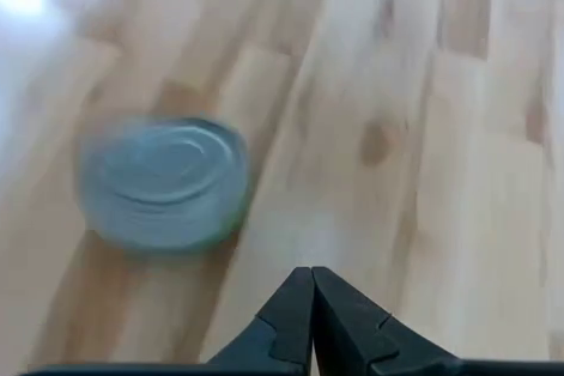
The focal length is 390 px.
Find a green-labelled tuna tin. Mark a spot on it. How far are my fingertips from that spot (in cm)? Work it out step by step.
Where the fingertips would meet: pixel (315, 286), depth ≈ 11.0 cm
Green-labelled tuna tin: pixel (163, 175), depth ≈ 22.0 cm
Forward = object depth − fingertip depth = 22.0 − 11.0 = 11.0 cm
Right of the fingertips ≈ -7.6 cm
Down from the fingertips ≈ -4.4 cm
Distance = √(forward² + right² + down²) = √(11.0² + (-7.6)² + (-4.4)²) = 14.1 cm
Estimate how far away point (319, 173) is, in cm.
24.6
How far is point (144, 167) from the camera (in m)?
0.223
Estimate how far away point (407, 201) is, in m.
0.242
